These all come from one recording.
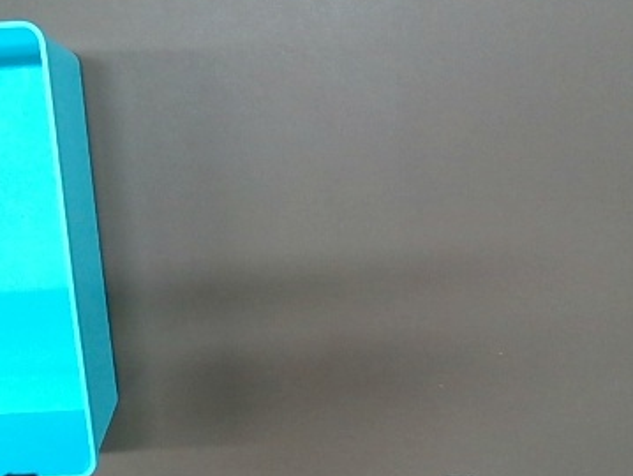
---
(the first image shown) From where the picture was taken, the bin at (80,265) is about 0.48m away.
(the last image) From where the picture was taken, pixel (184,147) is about 0.54m away.
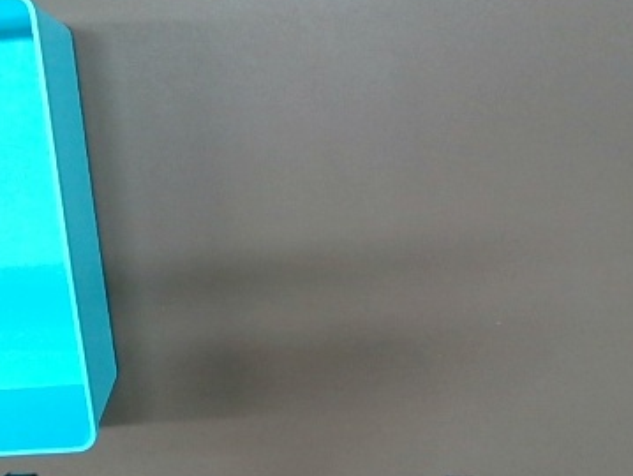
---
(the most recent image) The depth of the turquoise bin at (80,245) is 0.49m.
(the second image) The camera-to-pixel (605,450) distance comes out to 0.62m.
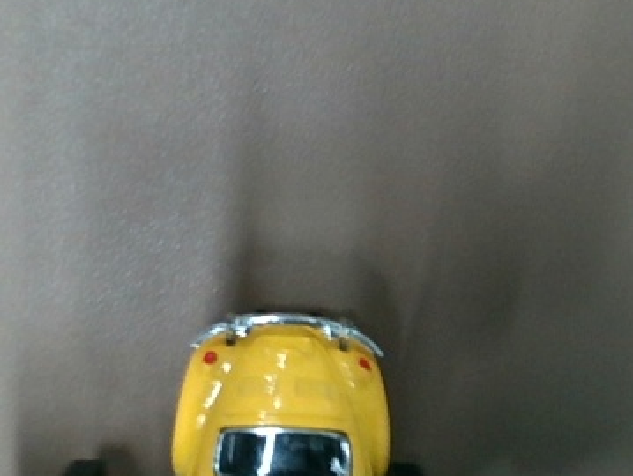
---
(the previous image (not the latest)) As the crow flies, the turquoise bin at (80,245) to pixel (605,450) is 0.48m.
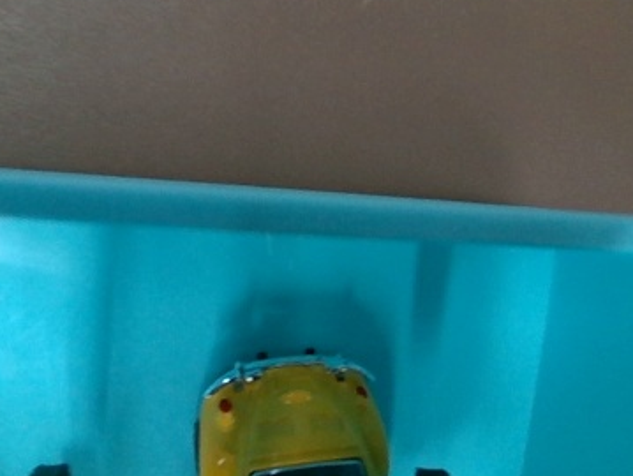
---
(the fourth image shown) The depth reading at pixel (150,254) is 0.16m.
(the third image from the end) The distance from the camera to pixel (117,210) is 0.55m.
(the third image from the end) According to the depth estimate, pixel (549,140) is 0.55m from the camera.
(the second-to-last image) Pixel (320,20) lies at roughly 0.14m from the camera.
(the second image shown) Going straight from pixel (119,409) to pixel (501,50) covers 0.44m.
